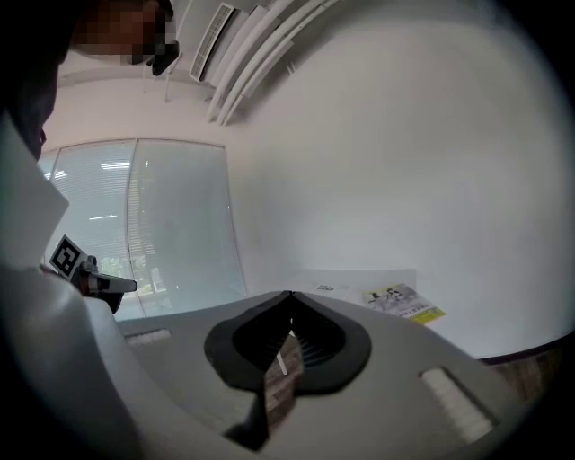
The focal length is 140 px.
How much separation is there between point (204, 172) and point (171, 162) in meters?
0.372

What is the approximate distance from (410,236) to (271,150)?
1274mm

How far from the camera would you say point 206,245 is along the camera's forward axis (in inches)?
47.58

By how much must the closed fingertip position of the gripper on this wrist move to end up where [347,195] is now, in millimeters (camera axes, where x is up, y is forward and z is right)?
(240, 634, 348)

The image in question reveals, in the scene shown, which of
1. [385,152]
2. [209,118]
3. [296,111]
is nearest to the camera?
[385,152]

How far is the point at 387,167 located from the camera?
54.4cm

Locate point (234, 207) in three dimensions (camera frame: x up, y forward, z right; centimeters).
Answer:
(21.7, 143.2, -60.3)

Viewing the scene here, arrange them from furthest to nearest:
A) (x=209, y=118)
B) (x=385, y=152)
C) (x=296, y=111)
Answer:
(x=209, y=118) > (x=296, y=111) > (x=385, y=152)

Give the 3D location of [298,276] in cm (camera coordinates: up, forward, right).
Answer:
(-35.2, 94.2, 7.3)

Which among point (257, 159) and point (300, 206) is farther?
point (257, 159)

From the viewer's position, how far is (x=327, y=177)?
82.1 cm

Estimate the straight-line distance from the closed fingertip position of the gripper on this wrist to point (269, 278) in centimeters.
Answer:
147.8

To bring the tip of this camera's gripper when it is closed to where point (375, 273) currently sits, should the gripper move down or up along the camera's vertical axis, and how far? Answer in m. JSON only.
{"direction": "down", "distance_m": 0.191}

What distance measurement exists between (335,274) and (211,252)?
114.9 centimetres

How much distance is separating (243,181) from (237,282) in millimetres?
1156

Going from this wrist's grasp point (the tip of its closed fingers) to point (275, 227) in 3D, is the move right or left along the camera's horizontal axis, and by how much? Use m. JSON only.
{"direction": "left", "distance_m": 0.117}

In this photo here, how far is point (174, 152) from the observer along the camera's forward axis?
1.065m

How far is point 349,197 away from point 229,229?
1.194 m

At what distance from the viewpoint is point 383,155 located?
1.794ft

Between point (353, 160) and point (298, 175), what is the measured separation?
43.3cm

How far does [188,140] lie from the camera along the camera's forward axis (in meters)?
1.147

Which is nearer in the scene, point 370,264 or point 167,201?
point 370,264

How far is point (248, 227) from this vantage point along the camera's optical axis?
1.498 m

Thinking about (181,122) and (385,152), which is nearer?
(385,152)

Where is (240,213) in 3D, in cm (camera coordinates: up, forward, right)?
(16.0, 146.8, -54.1)

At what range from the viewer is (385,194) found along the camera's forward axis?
57.7 cm

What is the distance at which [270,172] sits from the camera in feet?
4.060
